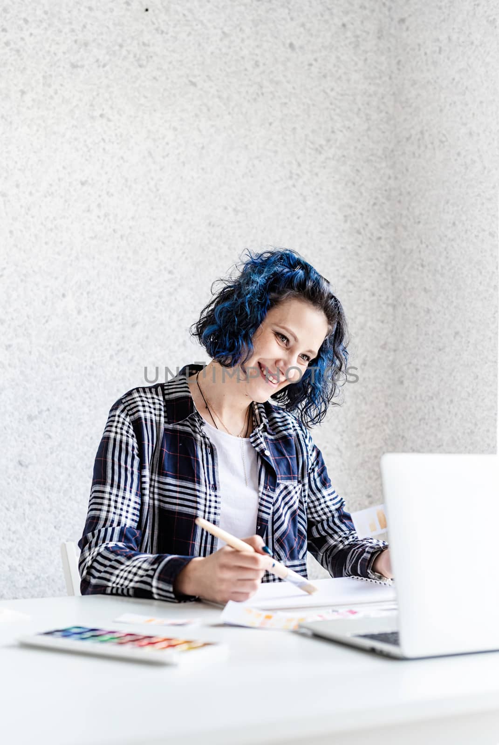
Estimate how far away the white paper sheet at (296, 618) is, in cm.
99.5
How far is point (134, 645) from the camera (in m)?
0.82
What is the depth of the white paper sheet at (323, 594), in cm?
114.8
